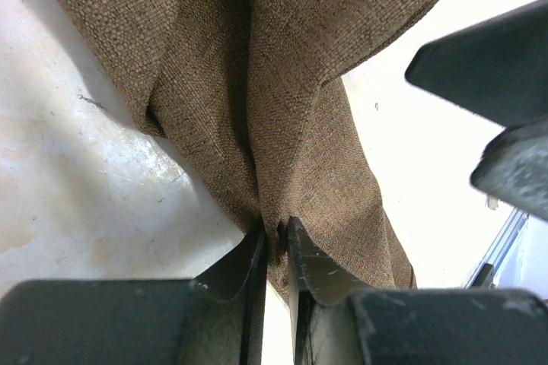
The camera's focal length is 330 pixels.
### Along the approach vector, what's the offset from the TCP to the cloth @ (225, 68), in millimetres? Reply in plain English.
The cloth is 25 mm ahead.

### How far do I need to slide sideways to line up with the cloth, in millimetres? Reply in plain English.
Maybe 18 mm left.

